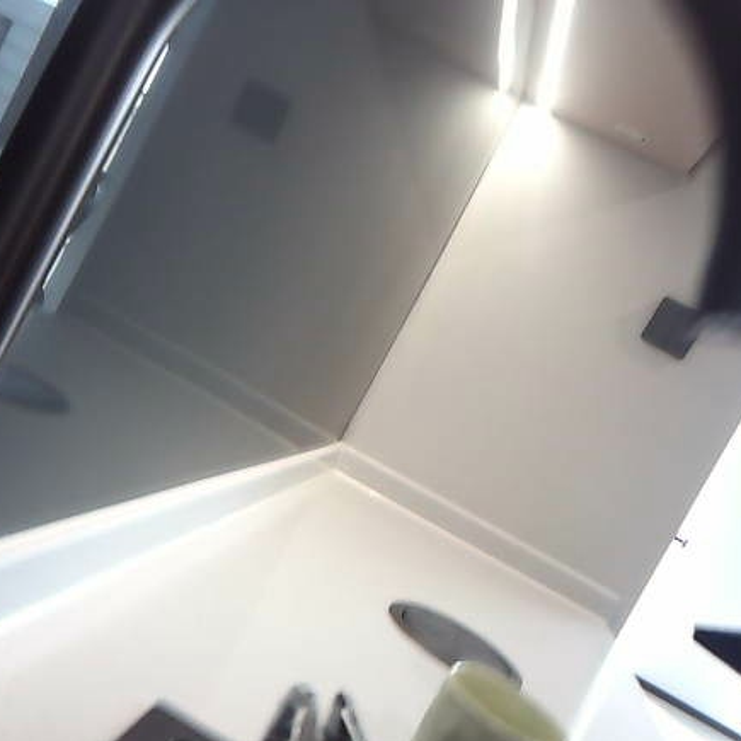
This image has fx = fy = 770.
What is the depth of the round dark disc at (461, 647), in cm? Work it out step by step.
True size ≈ 16.9 cm
Edges: (388, 607), (522, 682)
Apparent size = sqrt((522 - 388)^2 + (682 - 607)^2) = 154 px
Distance from the camera = focal length * true size / apparent size = 770 * 16.9 / 154 = 84.5 cm
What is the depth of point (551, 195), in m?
1.371
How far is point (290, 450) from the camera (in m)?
1.082
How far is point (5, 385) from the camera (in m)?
0.419
